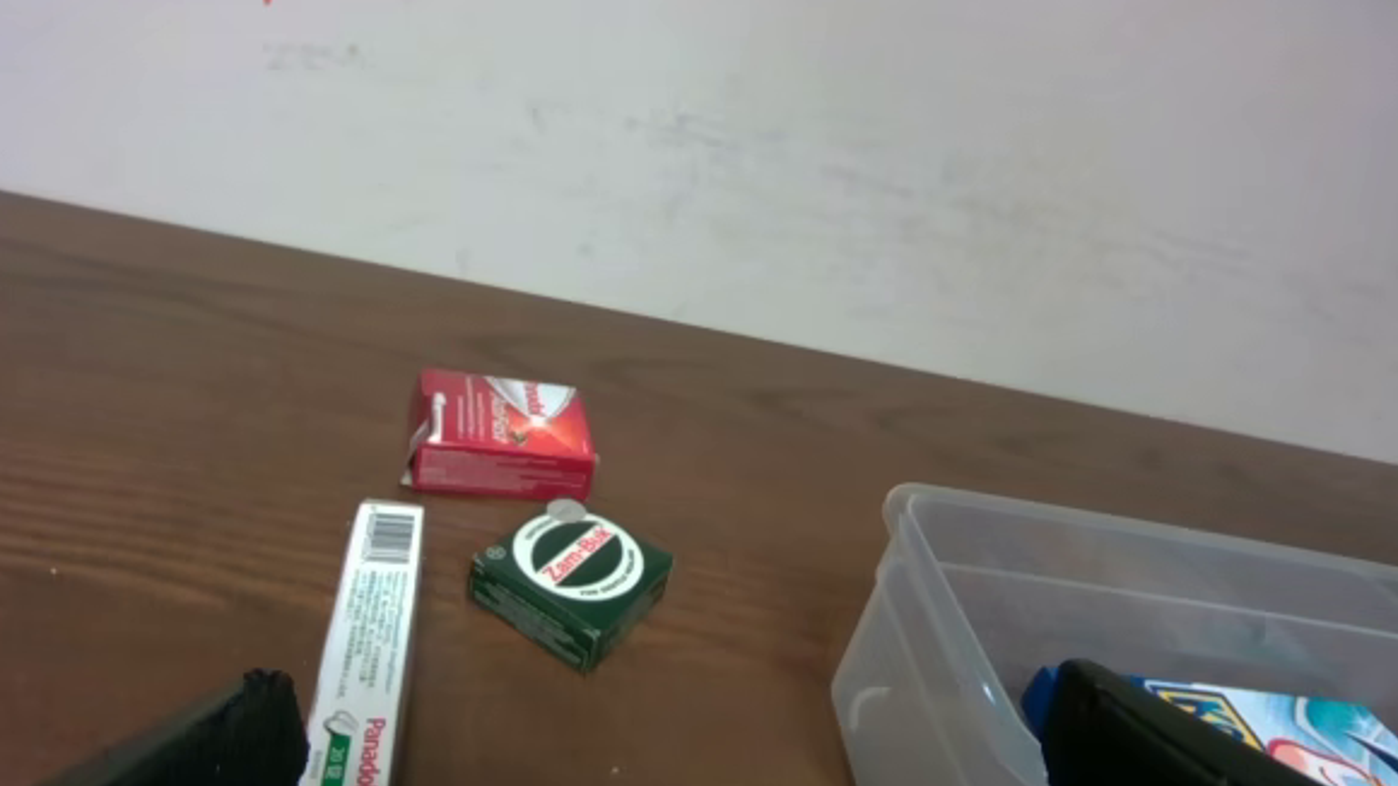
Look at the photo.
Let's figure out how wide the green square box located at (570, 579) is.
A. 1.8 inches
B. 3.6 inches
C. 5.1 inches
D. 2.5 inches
D. 2.5 inches
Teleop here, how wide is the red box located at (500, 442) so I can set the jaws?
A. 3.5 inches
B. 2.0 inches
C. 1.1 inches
A. 3.5 inches
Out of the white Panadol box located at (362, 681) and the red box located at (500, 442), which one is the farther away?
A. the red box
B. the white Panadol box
A. the red box
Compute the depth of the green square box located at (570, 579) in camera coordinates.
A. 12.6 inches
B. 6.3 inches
A. 12.6 inches
